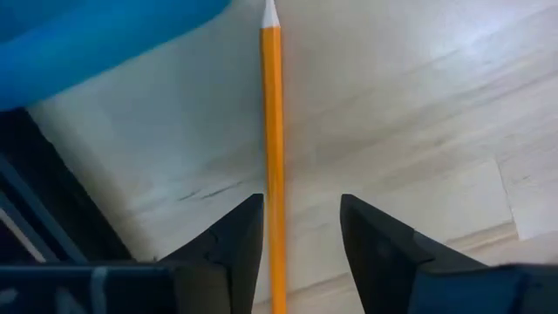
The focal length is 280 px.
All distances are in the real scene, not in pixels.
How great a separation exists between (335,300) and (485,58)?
0.116 m

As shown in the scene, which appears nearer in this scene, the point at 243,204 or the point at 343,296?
the point at 243,204

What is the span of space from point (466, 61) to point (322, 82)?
0.049 m

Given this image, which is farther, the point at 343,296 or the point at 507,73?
the point at 343,296

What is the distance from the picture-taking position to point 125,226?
4.96 inches

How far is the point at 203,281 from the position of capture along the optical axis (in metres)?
0.041

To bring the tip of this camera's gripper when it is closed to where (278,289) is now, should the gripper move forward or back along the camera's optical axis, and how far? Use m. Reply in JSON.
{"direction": "forward", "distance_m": 0.019}

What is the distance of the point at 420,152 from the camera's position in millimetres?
106

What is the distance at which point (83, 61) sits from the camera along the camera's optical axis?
101 mm

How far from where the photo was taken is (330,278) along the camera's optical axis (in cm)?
12.8

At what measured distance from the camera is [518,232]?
114 mm

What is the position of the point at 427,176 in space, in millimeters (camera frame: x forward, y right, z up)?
(109, 57, -7)

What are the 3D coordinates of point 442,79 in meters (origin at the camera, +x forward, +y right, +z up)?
(0.098, 0.056, 0.028)

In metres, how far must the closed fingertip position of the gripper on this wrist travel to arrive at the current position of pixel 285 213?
0.013

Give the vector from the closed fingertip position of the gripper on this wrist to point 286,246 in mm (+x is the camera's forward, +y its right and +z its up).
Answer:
(14, -8, -19)

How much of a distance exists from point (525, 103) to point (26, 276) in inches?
5.40

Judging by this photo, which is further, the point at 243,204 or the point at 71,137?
the point at 71,137

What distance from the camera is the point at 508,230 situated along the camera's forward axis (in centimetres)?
11.4

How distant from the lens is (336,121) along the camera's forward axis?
105 mm

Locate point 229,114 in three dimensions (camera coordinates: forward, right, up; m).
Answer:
(0.106, -0.019, 0.017)

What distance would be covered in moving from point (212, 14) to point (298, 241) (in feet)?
0.310

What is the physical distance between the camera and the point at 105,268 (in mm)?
35

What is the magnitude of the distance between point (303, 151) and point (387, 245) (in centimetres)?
5.1

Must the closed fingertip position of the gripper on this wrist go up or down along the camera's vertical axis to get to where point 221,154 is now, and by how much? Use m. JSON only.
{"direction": "up", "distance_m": 0.021}
